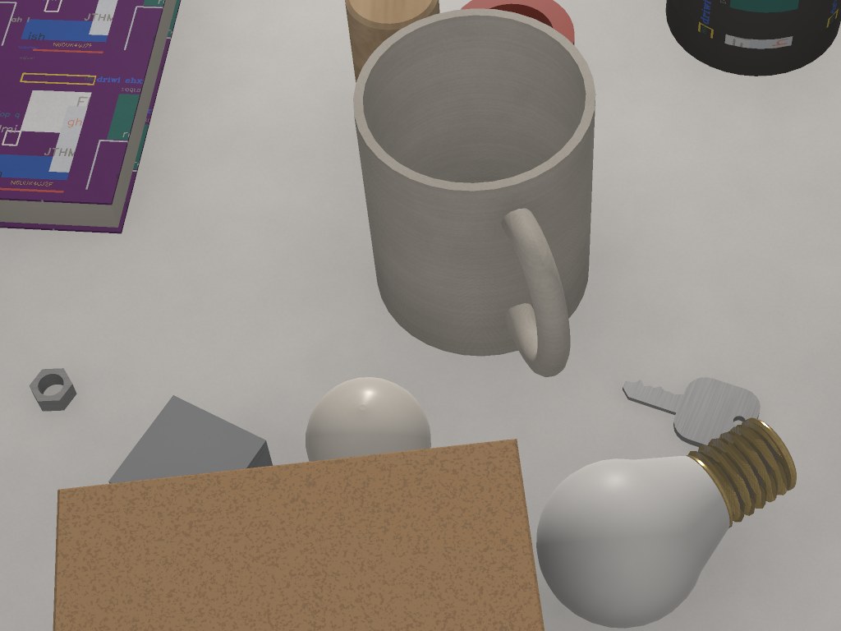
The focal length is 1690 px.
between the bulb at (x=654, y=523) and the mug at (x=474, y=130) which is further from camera The mug.
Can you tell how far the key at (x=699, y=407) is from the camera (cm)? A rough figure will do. 56 cm.
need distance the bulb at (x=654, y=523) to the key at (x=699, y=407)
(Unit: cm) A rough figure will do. 8 cm.
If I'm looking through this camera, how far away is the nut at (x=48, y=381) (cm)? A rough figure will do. 58 cm.
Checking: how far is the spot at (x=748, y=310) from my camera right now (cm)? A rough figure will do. 58 cm.
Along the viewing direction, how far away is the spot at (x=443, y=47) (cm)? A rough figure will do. 55 cm.
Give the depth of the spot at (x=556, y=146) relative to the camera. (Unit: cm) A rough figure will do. 58 cm.
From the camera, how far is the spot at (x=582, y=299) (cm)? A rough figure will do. 59 cm.
